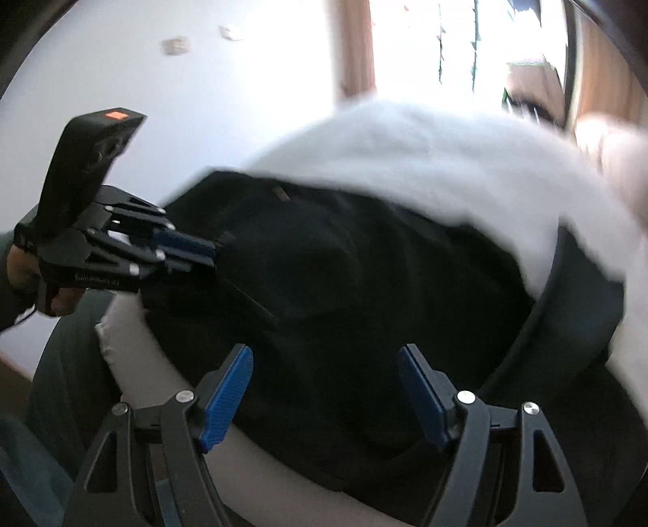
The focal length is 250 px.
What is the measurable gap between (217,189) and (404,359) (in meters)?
0.264

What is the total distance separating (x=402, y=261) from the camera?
18.1 cm

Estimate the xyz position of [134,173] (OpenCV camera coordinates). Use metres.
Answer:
(-0.704, -0.408, 0.688)

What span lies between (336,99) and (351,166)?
6.456ft

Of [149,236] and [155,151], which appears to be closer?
[149,236]

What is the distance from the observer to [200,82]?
720 mm

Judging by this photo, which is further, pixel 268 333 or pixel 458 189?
pixel 458 189

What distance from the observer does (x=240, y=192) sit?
0.842 feet

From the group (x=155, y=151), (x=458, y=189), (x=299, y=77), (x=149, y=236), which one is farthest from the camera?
(x=299, y=77)

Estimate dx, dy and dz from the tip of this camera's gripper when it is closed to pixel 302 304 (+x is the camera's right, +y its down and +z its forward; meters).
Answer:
(-0.015, -0.021, 0.045)

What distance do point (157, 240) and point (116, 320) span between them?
121mm

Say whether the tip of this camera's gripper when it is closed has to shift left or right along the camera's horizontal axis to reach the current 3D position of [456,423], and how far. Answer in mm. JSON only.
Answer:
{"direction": "right", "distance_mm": 39}

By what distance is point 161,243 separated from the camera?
15.4cm

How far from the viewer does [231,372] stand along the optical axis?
86mm

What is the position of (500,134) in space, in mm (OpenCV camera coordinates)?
(418, -345, 402)

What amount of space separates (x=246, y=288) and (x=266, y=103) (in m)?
1.409

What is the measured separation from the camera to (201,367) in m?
0.157

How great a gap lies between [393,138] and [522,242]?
26.7 centimetres

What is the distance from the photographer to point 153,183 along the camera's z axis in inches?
31.29

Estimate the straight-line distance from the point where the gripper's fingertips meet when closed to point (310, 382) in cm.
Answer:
3.1

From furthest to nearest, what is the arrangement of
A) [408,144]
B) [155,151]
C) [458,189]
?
[155,151] → [408,144] → [458,189]

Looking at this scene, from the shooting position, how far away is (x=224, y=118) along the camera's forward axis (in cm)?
95.1

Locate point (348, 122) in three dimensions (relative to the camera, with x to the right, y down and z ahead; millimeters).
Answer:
(51, -299, 404)

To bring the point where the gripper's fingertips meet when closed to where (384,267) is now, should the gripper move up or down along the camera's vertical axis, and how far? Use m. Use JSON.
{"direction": "up", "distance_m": 0.047}

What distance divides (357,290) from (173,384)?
157 mm

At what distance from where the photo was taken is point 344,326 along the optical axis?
16.4 centimetres

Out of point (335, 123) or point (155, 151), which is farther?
point (155, 151)
